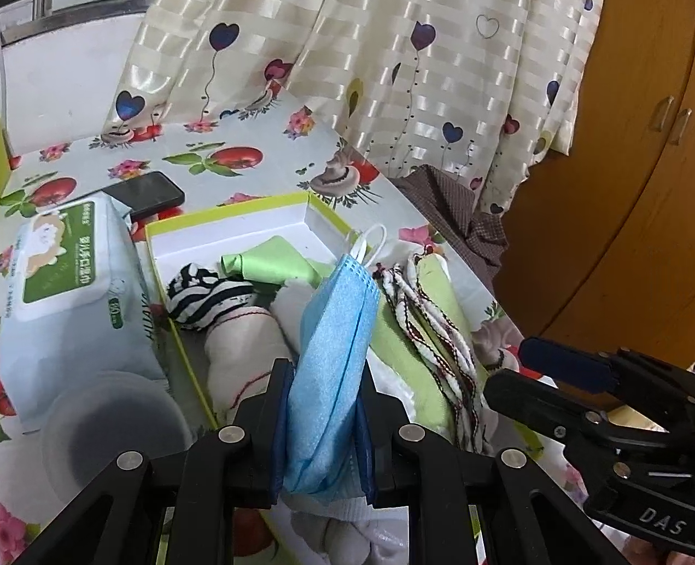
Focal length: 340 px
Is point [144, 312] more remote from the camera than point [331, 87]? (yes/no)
No
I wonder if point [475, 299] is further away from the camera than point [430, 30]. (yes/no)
No
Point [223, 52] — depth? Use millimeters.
365 millimeters
